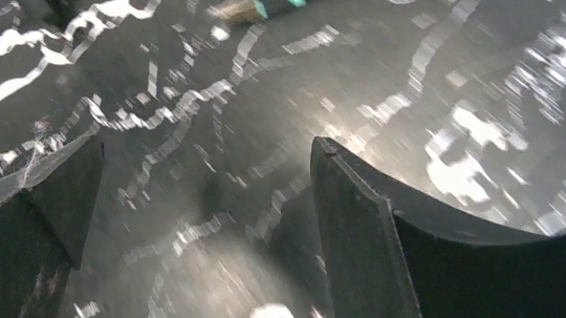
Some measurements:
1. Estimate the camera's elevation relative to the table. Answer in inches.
9.2 inches
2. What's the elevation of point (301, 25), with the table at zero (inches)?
0.0 inches
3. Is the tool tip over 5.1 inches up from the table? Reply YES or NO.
NO
